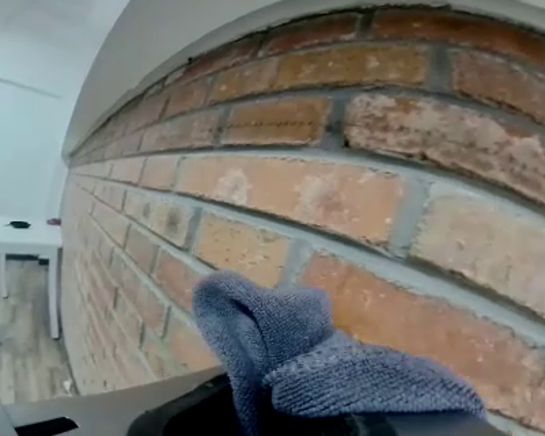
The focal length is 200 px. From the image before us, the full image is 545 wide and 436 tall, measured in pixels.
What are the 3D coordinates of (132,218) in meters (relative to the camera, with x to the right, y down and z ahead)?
(-0.228, -0.009, 0.302)

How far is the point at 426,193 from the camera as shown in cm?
10.4

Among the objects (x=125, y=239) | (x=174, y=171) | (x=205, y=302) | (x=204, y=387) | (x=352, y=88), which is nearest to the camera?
(x=204, y=387)

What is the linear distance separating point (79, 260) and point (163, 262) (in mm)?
644

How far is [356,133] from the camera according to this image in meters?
0.134

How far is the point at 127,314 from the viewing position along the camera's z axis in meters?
0.264

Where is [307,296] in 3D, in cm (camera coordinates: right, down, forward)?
(1.7, 3.6, 9.1)

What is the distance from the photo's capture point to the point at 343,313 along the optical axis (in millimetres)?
112

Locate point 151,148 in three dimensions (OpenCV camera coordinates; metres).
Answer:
(-0.194, -0.120, 0.312)

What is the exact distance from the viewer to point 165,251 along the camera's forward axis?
0.743 feet

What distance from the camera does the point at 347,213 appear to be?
0.414 ft

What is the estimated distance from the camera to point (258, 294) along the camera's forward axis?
0.086m

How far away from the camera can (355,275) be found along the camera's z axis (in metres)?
0.115

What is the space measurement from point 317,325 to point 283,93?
18.5 centimetres

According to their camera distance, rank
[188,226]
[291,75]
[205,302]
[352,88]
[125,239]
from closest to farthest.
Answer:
[205,302] → [352,88] → [291,75] → [188,226] → [125,239]

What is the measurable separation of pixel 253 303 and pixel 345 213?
0.080 meters

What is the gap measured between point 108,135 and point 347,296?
828mm

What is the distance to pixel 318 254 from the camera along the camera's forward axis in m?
0.129

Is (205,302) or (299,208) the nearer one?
(205,302)

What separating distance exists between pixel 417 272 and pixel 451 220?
0.034 m

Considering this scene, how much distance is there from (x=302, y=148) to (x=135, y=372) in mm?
384

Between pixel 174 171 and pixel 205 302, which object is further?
pixel 174 171

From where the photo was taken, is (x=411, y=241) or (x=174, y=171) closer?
(x=411, y=241)
